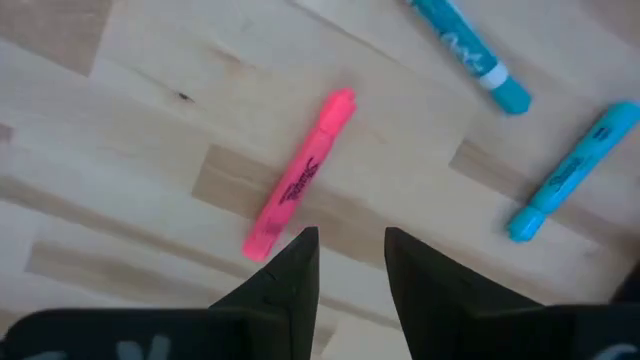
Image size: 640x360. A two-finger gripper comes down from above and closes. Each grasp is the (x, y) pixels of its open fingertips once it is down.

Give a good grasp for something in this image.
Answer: [[271, 158], [324, 187]]

